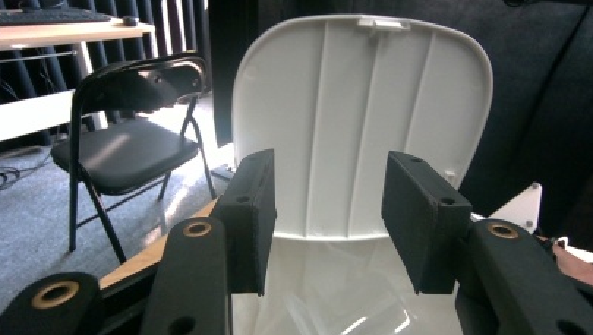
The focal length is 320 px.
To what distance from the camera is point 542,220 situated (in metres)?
1.24

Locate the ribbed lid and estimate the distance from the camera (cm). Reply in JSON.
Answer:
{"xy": [360, 101], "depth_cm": 20.0}

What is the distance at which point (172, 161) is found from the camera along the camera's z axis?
3.518 feet

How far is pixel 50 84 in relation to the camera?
65.42 inches

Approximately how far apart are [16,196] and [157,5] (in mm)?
1357

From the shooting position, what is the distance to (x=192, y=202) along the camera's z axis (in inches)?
61.96

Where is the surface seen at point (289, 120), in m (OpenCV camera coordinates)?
(-0.004, -0.029, 0.197)

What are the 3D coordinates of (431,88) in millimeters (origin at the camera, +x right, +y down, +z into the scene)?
(86, -51, 201)

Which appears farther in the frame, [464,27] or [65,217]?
[65,217]

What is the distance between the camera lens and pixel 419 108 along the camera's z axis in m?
0.21

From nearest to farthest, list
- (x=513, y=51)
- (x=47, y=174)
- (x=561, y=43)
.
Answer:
(x=561, y=43)
(x=513, y=51)
(x=47, y=174)

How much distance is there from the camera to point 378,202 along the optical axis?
23.4cm

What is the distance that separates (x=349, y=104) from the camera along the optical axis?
0.20m

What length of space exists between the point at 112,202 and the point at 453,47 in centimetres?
157.9

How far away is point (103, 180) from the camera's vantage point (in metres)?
0.94

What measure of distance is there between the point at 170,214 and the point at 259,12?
104.1 centimetres

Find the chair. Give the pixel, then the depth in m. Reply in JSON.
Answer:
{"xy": [123, 138], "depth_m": 1.141}

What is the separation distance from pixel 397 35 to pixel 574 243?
1.52 meters

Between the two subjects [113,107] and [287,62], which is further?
[113,107]
